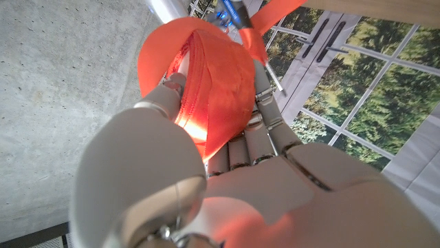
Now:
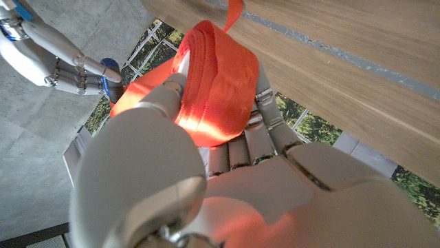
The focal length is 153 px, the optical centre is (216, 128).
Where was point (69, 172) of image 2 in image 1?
hidden
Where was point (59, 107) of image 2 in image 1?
[133, 97]
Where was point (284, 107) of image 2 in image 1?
[375, 32]
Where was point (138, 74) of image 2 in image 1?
hidden
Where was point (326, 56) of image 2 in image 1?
out of view
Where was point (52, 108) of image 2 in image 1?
[128, 99]
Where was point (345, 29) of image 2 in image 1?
out of view
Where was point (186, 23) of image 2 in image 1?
out of view
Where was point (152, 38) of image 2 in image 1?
[196, 11]
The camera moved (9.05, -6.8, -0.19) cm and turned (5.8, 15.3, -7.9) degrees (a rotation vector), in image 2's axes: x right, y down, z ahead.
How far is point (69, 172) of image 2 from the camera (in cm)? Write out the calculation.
Match in image 1: hidden, so can't triangulate
Depth ≈ 79.8 cm
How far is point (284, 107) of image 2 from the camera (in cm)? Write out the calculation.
Match in image 1: (375, 32)
Lens distortion: small, but non-square pixels can throw off triangulation
Depth ≈ 53.8 cm
